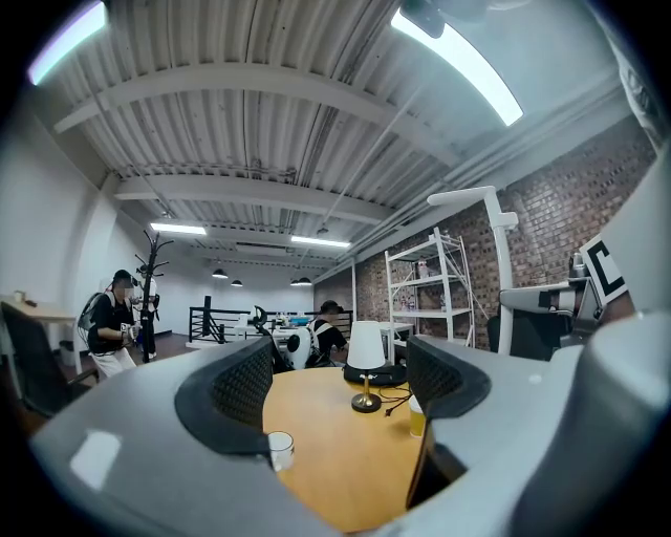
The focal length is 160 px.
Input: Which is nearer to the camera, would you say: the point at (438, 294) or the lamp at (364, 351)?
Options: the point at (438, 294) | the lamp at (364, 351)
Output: the lamp at (364, 351)
